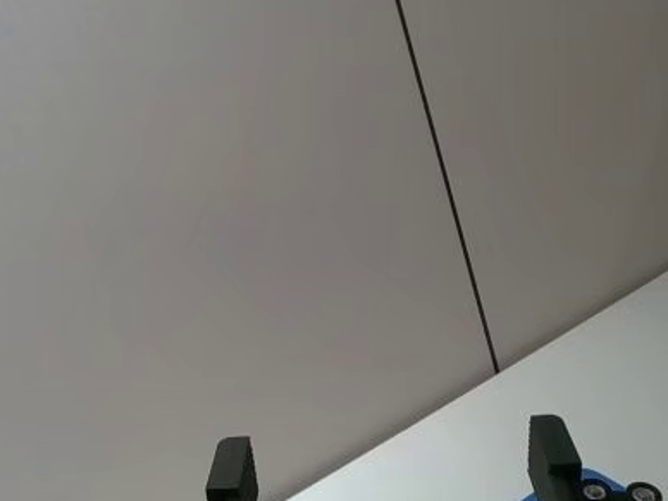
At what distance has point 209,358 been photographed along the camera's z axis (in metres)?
0.51

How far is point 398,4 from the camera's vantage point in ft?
1.69

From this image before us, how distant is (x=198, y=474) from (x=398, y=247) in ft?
0.77

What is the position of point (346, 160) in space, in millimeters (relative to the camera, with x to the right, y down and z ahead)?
(10, -69, 523)

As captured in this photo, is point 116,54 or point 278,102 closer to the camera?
point 116,54

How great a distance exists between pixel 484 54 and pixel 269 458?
1.221 feet

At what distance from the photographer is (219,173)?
48.4 cm

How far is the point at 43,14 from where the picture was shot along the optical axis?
419mm

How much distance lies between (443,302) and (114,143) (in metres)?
0.30

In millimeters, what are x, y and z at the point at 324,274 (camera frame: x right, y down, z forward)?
(-7, 18, 535)

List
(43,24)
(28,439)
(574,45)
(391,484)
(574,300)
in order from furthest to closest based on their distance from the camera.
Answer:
(574,300)
(574,45)
(391,484)
(28,439)
(43,24)

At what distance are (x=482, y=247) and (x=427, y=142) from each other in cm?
11.1

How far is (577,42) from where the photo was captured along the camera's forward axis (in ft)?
1.93

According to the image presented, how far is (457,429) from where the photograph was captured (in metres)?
0.55

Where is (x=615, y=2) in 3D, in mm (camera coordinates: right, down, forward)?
(258, -227, 597)

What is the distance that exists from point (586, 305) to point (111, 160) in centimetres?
45.9

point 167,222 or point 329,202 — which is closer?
point 167,222

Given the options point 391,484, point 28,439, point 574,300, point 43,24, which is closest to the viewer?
point 43,24

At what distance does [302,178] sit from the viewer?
51.1 centimetres

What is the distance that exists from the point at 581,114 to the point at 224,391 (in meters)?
0.40

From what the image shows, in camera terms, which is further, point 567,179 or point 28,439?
point 567,179

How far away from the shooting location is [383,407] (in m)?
0.58

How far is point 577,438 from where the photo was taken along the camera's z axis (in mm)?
493
